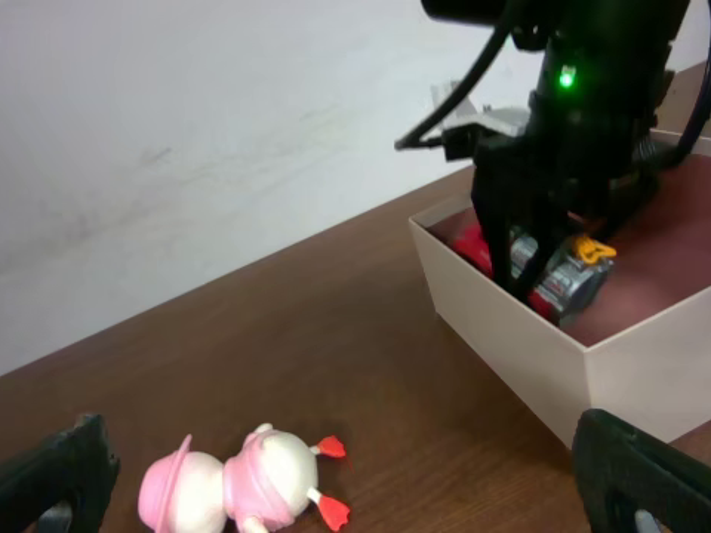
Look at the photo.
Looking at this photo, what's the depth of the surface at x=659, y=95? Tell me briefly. About 232 millimeters from the camera.
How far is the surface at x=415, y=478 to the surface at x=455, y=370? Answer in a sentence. It's about 90 millimeters.
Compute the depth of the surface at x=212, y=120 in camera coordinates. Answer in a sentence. It's about 553 millimeters away.
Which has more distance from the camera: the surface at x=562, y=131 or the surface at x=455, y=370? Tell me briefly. Probably the surface at x=455, y=370.
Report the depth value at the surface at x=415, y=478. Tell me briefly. Around 284 millimeters.
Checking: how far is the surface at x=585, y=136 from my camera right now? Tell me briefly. 239 millimeters from the camera.
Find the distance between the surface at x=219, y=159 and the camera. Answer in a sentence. I'd say 572 millimeters.
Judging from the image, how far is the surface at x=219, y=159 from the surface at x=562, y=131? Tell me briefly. About 426 millimeters apart.
